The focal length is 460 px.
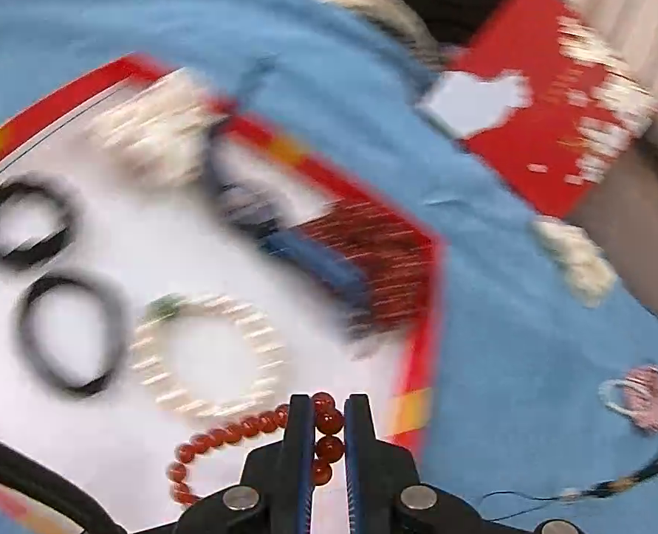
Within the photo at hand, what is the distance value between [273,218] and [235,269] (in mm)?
41

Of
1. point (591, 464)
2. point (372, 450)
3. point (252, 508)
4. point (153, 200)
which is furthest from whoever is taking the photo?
point (591, 464)

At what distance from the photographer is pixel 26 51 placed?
257 millimetres

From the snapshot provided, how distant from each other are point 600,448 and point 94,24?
584 millimetres

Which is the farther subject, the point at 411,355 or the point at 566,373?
the point at 566,373

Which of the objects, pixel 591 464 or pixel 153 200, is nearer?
pixel 153 200

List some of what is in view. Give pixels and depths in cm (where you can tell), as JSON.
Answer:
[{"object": "red bead bracelet", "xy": [231, 439]}, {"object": "pearl bracelet", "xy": [209, 358]}, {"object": "red box", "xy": [531, 92], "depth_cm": 48.1}]

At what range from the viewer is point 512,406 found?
30.6 cm

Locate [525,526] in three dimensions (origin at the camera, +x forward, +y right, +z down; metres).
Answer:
(0.246, 0.132, 0.172)

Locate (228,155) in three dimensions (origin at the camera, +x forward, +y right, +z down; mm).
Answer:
(294, -67, -75)

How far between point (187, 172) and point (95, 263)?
66 mm

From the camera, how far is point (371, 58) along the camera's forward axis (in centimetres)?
52.0

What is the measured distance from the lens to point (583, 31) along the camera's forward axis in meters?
0.437

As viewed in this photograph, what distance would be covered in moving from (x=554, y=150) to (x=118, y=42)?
1.612 ft

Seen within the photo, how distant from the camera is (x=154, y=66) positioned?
0.282m

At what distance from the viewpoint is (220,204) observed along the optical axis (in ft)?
0.838

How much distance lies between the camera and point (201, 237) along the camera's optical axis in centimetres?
24.4

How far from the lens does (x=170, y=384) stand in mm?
187
